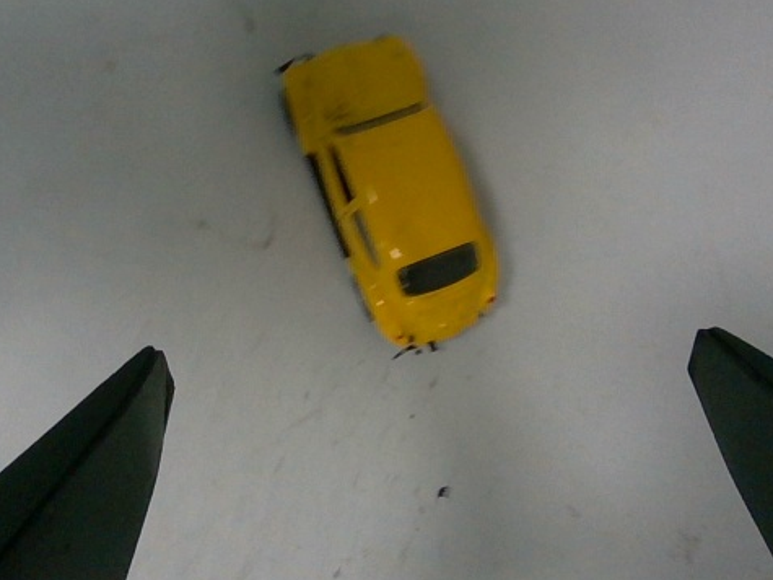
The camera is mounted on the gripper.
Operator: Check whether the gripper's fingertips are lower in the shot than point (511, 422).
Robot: no
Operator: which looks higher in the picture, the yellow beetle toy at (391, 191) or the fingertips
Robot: the yellow beetle toy at (391, 191)
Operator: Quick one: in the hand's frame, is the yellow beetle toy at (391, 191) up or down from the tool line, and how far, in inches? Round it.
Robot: 1 down
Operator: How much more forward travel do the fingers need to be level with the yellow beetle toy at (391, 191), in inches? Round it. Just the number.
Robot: 4
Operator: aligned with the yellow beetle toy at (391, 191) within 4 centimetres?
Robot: yes
